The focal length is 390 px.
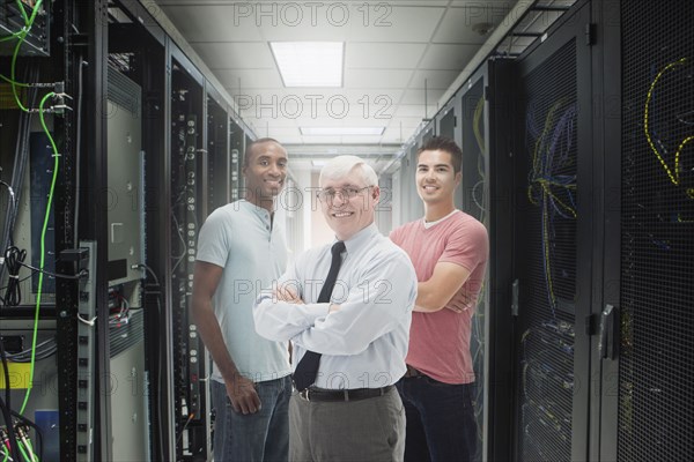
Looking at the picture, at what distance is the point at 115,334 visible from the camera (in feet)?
4.70

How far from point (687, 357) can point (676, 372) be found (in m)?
0.06

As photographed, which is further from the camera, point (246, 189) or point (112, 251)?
point (246, 189)

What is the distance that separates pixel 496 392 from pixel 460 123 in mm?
1346

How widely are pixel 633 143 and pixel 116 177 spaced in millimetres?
1685

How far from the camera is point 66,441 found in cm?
115

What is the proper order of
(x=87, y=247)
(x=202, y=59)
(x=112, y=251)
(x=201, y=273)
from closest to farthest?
(x=87, y=247), (x=112, y=251), (x=201, y=273), (x=202, y=59)

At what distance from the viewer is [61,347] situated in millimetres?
1148

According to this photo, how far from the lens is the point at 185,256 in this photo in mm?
2020

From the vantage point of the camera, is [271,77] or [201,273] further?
[271,77]

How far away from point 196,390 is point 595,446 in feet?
5.73

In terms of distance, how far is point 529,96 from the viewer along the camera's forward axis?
1.75 metres

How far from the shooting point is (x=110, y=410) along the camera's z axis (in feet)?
4.05

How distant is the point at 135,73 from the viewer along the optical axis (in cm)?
165

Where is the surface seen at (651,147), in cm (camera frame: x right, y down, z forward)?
(79, -22, 102)

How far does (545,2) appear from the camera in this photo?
1940mm

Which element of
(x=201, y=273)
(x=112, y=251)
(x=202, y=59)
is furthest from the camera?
(x=202, y=59)

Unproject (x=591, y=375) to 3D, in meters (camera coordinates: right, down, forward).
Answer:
(0.76, 0.45, 1.23)

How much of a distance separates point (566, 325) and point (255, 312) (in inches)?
44.4

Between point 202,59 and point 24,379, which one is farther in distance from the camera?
point 202,59

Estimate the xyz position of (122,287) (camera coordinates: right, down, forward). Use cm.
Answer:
(-89, 22, 156)

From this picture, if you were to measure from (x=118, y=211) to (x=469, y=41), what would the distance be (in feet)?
6.85

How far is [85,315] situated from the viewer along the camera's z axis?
45.6 inches
